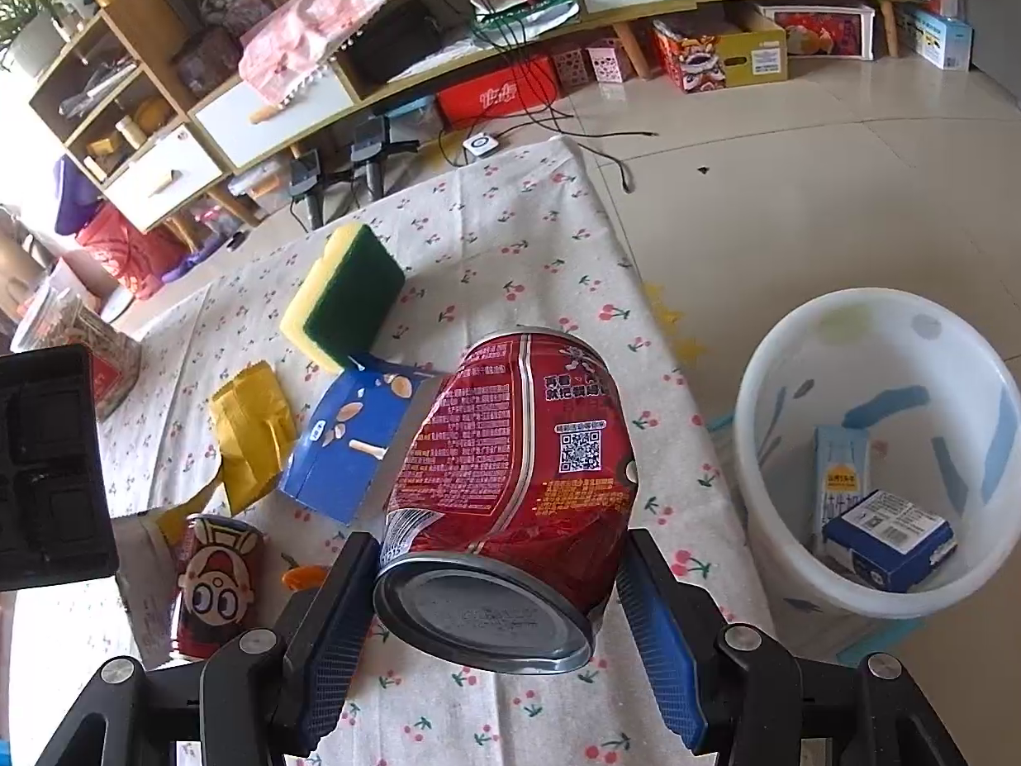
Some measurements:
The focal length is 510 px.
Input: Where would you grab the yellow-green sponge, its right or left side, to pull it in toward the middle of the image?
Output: right
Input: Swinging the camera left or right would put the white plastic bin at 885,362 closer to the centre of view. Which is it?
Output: right
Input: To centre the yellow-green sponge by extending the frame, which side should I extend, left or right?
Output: left
